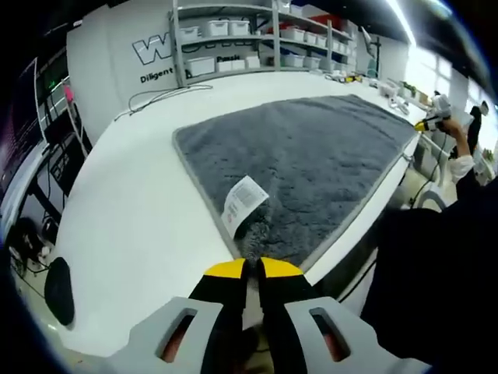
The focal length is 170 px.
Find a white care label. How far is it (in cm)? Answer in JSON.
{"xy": [246, 195], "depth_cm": 14.2}
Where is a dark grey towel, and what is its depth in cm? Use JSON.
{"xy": [320, 153], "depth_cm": 22.5}
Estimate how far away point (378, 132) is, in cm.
28.9
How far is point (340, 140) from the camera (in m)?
0.254
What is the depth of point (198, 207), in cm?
17.4
